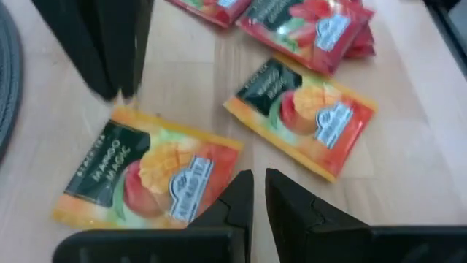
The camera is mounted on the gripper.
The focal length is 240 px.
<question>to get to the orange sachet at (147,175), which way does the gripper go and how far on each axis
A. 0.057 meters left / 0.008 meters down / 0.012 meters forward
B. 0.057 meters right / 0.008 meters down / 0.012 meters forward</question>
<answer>A</answer>
